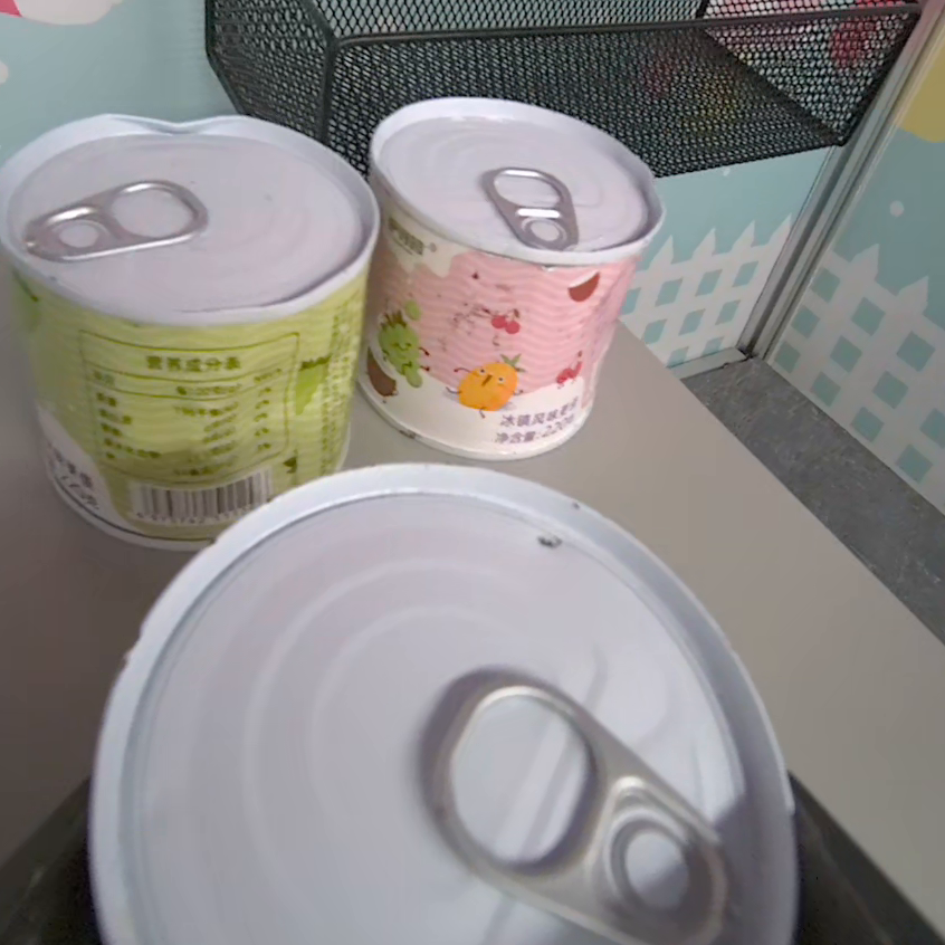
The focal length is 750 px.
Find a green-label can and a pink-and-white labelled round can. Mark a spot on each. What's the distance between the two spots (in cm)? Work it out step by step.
Green-label can: at (187, 238), depth ≈ 14.6 cm
Pink-and-white labelled round can: at (522, 206), depth ≈ 17.8 cm
Difference across the image ≈ 7.0 cm
Depth difference = 17.8 − 14.6 = 3.2 cm
Total distance = √(difference across the image² + depth difference²) = √(7.0² + 3.2²) = 7.7 cm
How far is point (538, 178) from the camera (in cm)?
18.9
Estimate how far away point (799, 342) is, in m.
0.902
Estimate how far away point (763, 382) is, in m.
0.861
